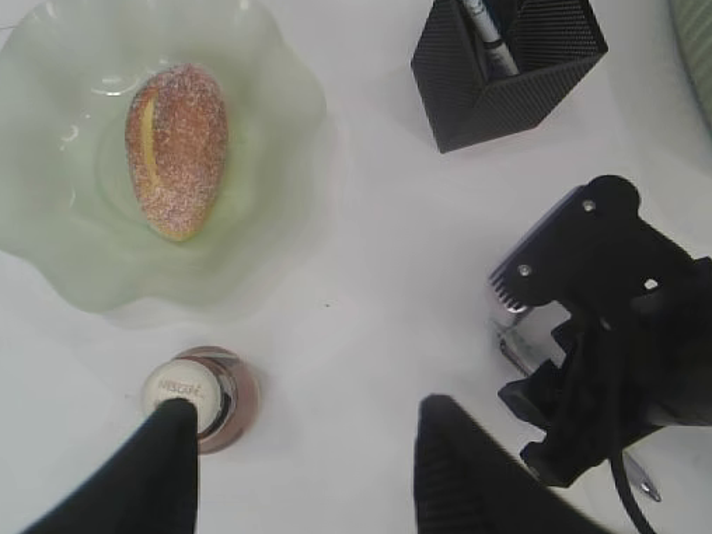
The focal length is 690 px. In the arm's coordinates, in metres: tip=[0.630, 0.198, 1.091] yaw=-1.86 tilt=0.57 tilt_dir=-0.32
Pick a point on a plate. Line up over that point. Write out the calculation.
Plate: pixel (28, 107)
Going straight down, the gripper lands at: (289, 415)
Gap right in the image ≈ -0.170 m
Gap up in the image ≈ 0.193 m
Image right, in the arm's axes = (cos(yaw), sin(yaw)) = (cos(-1.86), sin(-1.86)) = (-0.285, -0.958)
Image up, in the arm's axes = (-sin(yaw), cos(yaw)) = (0.958, -0.285)
Move = gap right · image right + gap up · image up = -0.170 · (-0.285, -0.958) + 0.193 · (0.958, -0.285) = (0.233, 0.108) m
Goal = tip + move = (0.630, 0.198) + (0.233, 0.108) = (0.863, 0.306) m
Distance to move = √(0.233² + 0.108²) = 0.257 m
Lined up before moving (within 0.02 m)? 0.257 ≥ 0.02, so no
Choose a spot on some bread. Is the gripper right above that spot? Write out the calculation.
Bread: pixel (178, 147)
Going straight down, the gripper lands at: (289, 415)
Gap right in the image ≈ -0.068 m
Gap up in the image ≈ 0.156 m
Image right, in the arm's axes = (cos(yaw), sin(yaw)) = (cos(-1.86), sin(-1.86)) = (-0.285, -0.958)
Image up, in the arm's axes = (-sin(yaw), cos(yaw)) = (0.958, -0.285)
Move = gap right · image right + gap up · image up = -0.068 · (-0.285, -0.958) + 0.156 · (0.958, -0.285) = (0.169, 0.021) m
Goal = tip + move = (0.630, 0.198) + (0.169, 0.021) = (0.799, 0.219) m
Distance to move = √(0.169² + 0.021²) = 0.170 m
Lined up (within 0.02 m)? 0.170 ≥ 0.02, so no
